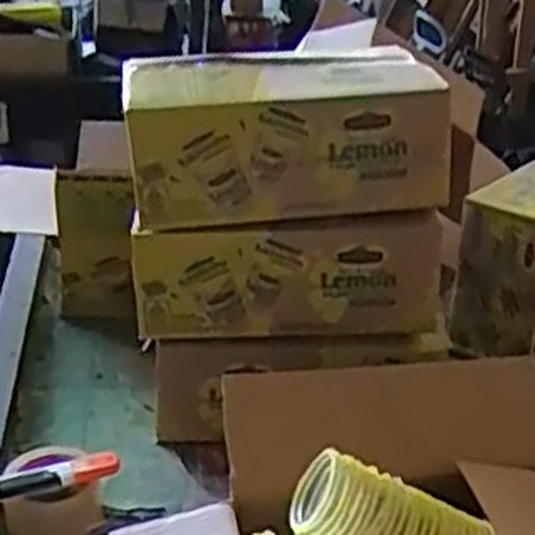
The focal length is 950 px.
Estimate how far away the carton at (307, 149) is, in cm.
105.0
